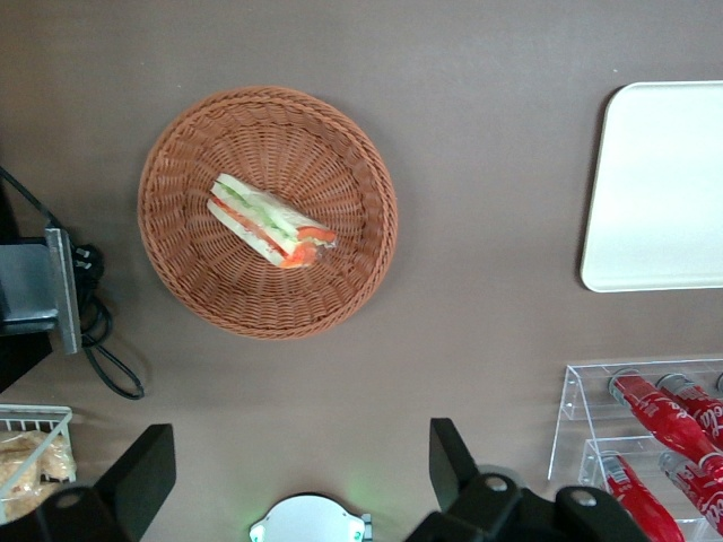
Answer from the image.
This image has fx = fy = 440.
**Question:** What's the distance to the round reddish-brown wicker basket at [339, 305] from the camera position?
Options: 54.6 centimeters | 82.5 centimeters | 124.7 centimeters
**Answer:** 54.6 centimeters

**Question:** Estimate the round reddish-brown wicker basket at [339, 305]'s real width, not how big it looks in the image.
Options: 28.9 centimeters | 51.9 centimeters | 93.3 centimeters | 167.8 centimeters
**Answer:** 28.9 centimeters

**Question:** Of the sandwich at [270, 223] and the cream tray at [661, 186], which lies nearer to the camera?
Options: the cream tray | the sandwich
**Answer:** the sandwich

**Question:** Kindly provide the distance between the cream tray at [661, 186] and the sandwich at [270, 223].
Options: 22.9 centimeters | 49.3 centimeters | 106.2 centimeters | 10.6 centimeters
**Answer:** 49.3 centimeters

